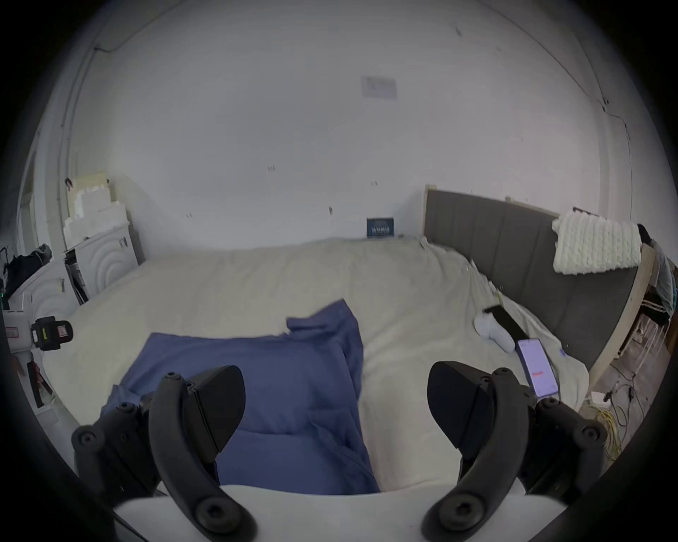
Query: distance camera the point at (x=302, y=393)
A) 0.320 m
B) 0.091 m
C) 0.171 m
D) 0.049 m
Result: A)
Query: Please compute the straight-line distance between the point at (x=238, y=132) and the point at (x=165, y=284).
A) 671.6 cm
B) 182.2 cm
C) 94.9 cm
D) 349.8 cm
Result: C)
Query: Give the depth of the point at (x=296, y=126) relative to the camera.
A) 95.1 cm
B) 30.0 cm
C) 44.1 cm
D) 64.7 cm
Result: A)
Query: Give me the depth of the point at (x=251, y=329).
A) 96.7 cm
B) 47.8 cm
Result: B)
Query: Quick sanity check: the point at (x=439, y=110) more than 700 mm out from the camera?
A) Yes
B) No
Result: A)
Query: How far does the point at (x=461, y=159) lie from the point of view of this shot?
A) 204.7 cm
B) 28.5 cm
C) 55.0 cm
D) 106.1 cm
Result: D)
